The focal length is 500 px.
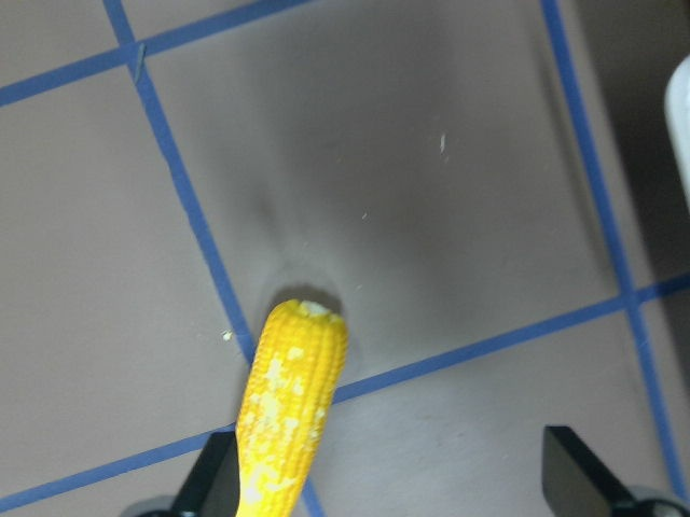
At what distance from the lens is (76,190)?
29.8 cm

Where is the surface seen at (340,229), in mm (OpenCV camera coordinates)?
(-5, -19, 309)

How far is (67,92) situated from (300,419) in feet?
0.756

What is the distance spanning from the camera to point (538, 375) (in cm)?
32.8

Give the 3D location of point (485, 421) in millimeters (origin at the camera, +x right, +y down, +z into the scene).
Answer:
(92, 107, 332)

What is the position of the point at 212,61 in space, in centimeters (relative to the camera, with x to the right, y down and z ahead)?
(-7.8, -11.5, 29.0)

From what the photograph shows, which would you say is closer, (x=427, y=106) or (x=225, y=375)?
(x=427, y=106)

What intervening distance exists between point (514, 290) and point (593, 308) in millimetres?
53

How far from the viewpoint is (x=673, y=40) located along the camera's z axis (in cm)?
29.6

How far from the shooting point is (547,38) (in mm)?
294

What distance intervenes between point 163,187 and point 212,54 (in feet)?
0.273

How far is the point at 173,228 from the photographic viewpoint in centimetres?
30.4

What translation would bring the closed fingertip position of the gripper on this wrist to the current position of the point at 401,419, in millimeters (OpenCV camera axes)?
(23, 48, 170)

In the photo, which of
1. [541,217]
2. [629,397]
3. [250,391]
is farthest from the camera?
[629,397]

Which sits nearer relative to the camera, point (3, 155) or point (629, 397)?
point (3, 155)

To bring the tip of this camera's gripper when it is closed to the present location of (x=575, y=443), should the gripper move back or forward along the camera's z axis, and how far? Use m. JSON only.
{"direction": "back", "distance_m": 0.029}

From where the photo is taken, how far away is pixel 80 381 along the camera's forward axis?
0.317 meters

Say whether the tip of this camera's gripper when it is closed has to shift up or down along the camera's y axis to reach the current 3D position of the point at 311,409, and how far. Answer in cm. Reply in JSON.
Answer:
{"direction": "down", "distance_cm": 2.6}

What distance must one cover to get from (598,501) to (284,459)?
201mm

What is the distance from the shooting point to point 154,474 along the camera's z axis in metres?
0.329

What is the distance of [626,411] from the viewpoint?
1.097 feet

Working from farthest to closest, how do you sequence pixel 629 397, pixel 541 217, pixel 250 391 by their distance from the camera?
pixel 629 397, pixel 541 217, pixel 250 391

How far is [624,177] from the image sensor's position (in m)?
0.309

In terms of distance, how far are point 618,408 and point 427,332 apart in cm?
14.1

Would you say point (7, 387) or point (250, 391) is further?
point (7, 387)

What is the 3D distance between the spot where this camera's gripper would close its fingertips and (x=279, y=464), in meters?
0.143

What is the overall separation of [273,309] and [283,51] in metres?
0.150
